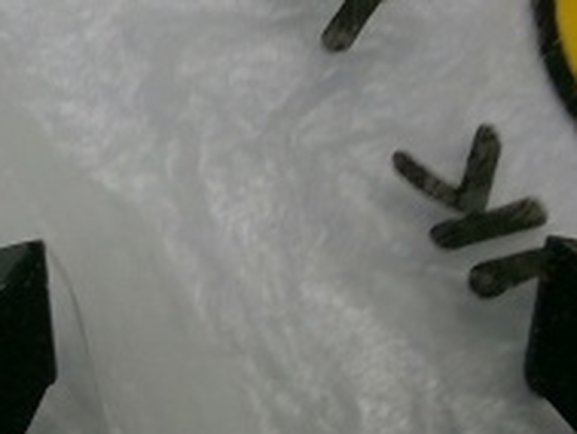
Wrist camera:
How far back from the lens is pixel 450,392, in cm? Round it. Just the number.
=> 11
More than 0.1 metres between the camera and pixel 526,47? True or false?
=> True
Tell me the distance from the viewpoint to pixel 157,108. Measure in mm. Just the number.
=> 139
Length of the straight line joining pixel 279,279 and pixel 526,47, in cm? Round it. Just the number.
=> 9
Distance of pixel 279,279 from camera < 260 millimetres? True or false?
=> True
